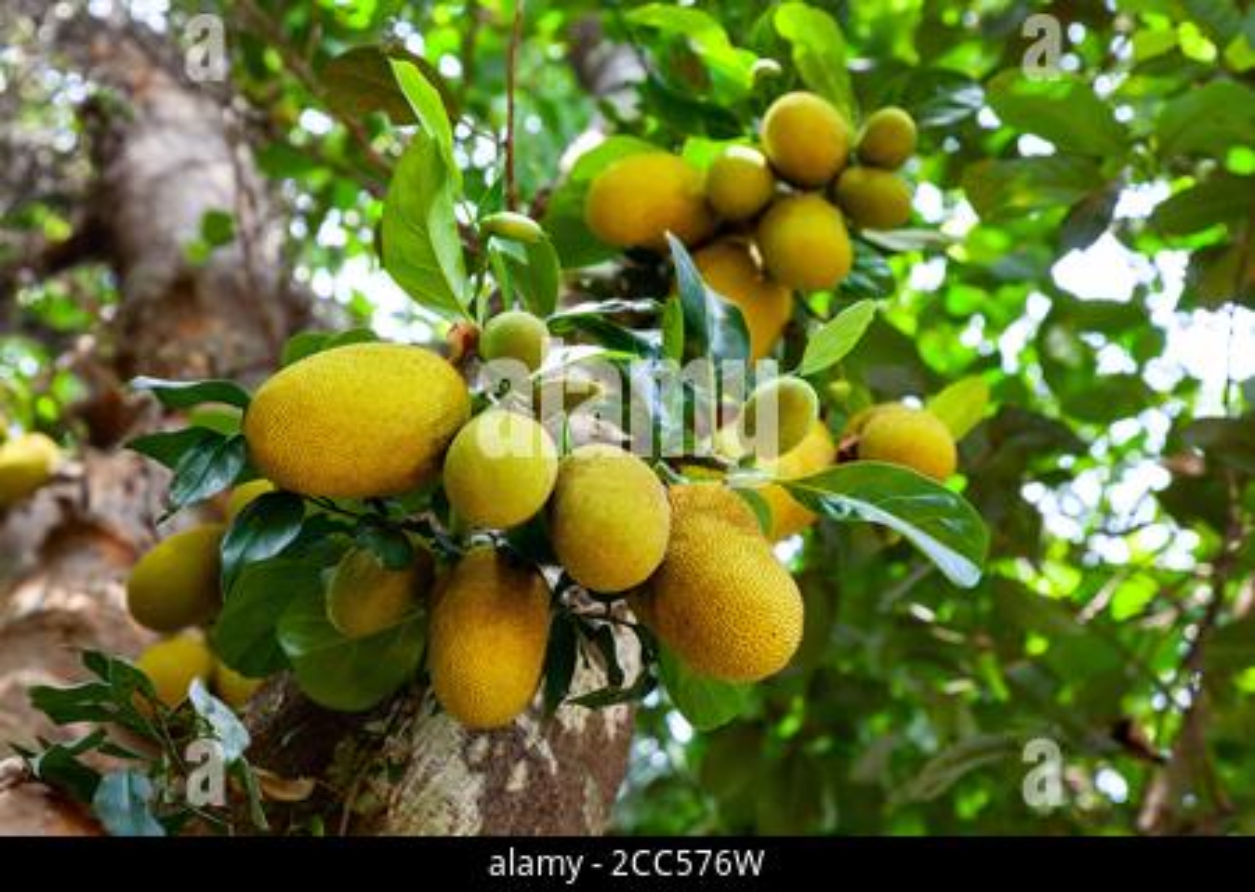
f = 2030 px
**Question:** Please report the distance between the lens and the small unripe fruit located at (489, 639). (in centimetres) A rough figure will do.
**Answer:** 223 centimetres

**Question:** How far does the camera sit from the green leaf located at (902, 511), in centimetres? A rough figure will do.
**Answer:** 232 centimetres

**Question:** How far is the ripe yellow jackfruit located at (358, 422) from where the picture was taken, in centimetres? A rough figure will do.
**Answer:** 216 centimetres

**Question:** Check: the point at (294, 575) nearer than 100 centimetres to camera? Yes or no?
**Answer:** No

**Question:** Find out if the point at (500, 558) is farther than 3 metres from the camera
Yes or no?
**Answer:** No

